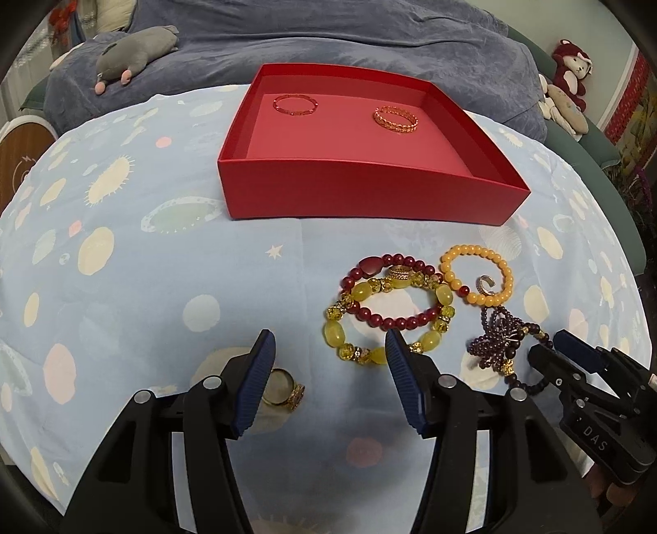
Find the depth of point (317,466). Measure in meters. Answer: 0.10m
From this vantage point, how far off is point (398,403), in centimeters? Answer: 12cm
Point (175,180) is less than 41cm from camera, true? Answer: yes
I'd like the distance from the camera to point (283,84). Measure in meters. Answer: 0.27m
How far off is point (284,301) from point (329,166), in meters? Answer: 0.08m
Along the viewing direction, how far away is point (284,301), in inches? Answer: 6in
